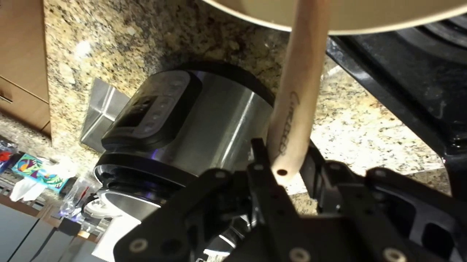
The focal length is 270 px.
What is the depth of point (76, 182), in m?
1.303
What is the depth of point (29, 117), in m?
1.075
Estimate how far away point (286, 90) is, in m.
0.146
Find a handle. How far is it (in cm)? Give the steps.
Position in the image: (289, 131)
Endpoints: (279, 87), (317, 94)
Size in pixels = sqrt((317 - 279)^2 + (94 - 87)^2) = 39 px
True size ≈ 2.1 cm
Distance = focal length * true size / size in pixels = 270 * 2.1 / 39 = 14.5 cm
